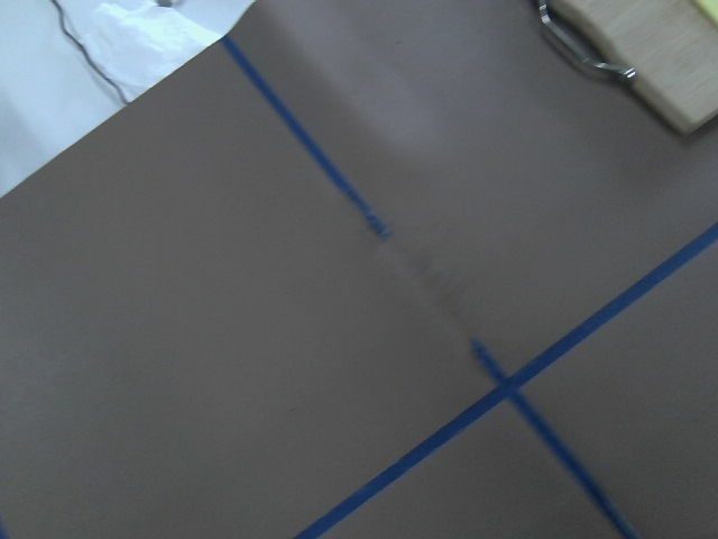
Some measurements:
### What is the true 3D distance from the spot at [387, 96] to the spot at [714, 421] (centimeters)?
35.2

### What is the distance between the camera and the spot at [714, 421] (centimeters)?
35.8

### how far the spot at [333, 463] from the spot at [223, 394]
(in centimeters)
10.3

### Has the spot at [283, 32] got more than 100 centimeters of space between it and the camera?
No.

